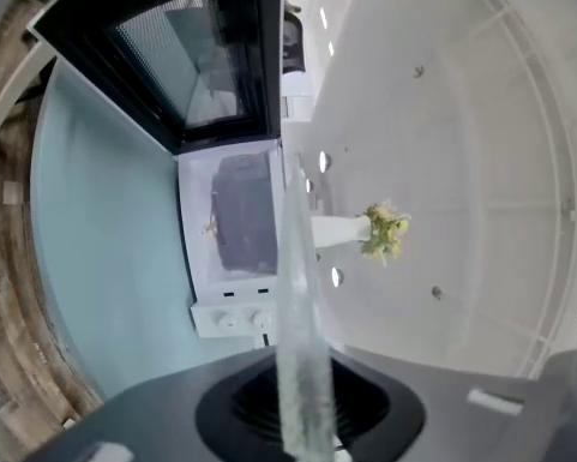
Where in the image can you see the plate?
[299,347]

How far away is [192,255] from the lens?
0.373 m

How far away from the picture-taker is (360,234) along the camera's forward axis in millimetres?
495

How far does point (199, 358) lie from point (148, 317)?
0.202m

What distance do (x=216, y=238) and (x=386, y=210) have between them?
1.508 ft

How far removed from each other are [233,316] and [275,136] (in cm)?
37.7

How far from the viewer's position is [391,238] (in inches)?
18.69

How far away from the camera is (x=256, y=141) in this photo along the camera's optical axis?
35.8cm

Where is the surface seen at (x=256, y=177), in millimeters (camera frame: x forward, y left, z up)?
(374, 67, 113)

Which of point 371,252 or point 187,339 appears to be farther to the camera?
point 371,252

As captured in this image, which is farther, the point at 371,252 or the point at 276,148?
the point at 371,252

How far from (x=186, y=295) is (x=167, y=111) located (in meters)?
0.358

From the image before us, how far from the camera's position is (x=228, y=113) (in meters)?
0.285

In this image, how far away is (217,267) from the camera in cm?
37.8

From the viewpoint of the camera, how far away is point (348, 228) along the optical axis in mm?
495

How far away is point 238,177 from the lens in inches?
14.72

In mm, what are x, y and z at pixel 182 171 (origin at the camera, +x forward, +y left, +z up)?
(366, 229, 135)

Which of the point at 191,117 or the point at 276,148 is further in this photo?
the point at 276,148
